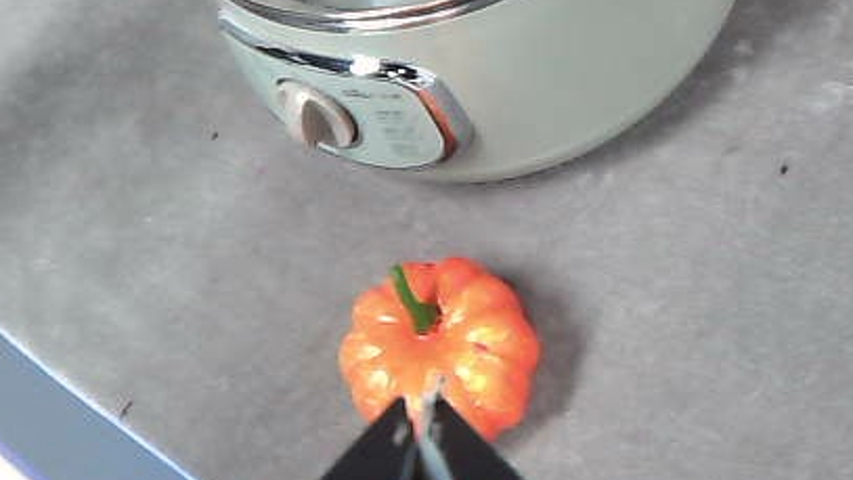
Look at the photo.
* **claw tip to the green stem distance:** 245 mm
